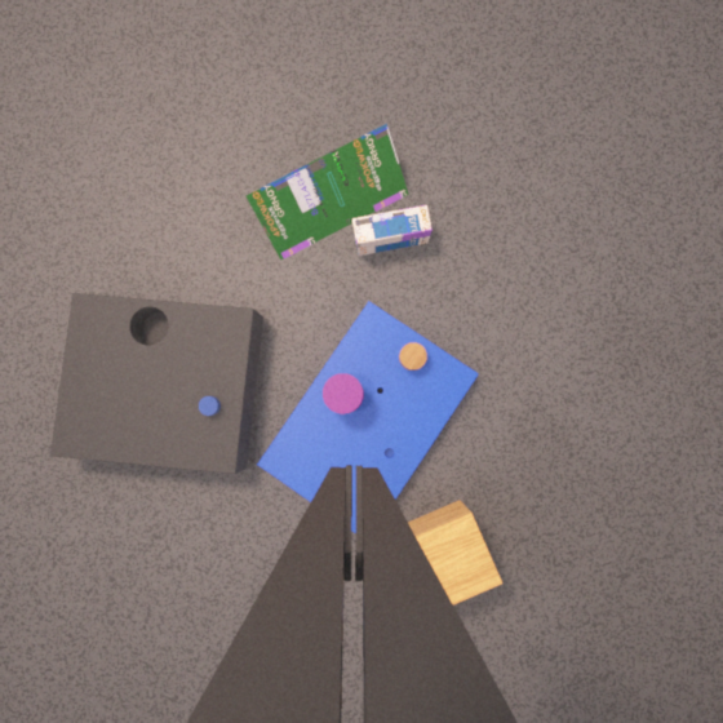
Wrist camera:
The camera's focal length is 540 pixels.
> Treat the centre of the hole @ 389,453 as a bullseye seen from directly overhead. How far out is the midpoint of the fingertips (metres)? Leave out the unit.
0.025
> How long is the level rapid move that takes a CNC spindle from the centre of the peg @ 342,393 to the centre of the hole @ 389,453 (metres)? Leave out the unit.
0.057
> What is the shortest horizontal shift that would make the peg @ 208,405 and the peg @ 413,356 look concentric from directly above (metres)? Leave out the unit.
0.157
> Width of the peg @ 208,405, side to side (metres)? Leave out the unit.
0.014
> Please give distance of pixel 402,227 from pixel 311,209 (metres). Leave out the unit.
0.076
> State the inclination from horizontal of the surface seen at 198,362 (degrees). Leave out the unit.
0
